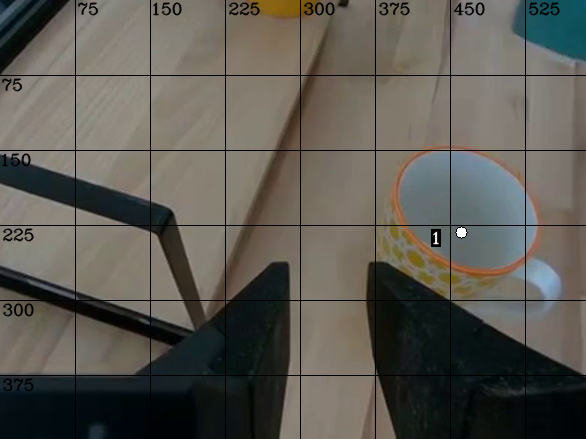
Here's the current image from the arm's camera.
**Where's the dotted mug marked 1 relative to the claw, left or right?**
right

